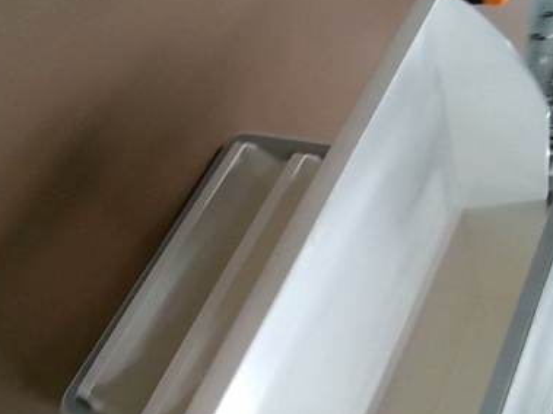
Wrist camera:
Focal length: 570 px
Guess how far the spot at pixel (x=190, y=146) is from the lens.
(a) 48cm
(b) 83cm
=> a
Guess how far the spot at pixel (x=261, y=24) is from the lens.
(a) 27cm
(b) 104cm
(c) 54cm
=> c
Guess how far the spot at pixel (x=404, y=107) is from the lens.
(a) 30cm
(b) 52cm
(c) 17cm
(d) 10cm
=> a
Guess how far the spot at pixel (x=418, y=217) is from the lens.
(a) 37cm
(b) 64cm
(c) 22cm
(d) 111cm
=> a
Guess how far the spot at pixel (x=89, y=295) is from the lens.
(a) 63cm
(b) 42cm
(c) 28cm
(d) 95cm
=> b
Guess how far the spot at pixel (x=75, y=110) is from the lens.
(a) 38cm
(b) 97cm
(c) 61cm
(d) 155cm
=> a
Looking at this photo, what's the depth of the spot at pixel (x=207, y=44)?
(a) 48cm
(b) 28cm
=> a
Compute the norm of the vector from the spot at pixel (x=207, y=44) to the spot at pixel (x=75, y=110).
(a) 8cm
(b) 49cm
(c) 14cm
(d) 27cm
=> c
